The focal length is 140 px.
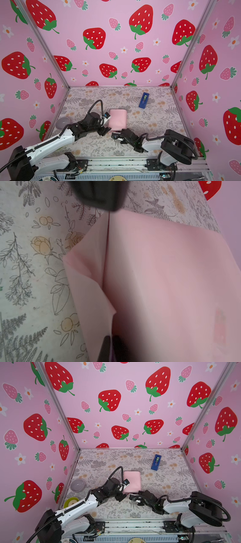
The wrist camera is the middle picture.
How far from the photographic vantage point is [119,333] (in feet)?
0.291

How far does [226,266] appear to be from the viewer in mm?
168

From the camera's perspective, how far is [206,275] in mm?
129

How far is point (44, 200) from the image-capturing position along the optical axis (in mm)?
145

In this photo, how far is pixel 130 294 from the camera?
0.248ft

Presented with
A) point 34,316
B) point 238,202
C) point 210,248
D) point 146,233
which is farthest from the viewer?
point 238,202

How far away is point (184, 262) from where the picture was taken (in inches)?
4.37

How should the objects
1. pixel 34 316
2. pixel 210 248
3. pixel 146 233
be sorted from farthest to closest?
pixel 210 248
pixel 34 316
pixel 146 233

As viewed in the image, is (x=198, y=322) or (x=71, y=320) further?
(x=71, y=320)

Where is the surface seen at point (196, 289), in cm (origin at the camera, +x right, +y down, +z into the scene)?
(5.6, 1.2, 10.9)

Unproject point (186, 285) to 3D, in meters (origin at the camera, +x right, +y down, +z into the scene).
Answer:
(0.045, 0.009, 0.102)

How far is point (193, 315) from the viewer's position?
96mm

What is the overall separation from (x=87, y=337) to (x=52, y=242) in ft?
0.295

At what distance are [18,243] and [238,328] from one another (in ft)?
0.677

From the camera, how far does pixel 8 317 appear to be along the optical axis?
10.3 cm

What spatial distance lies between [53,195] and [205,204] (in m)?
0.521

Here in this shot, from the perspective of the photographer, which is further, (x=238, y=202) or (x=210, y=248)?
(x=238, y=202)

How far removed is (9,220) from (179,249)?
14.8 cm

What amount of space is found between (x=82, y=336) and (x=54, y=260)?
0.236 feet

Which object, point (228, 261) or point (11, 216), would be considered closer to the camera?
point (11, 216)

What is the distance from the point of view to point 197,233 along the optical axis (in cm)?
15.6

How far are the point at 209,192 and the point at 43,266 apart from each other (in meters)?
0.636

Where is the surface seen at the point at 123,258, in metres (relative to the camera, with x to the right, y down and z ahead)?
(0.002, -0.007, 0.077)
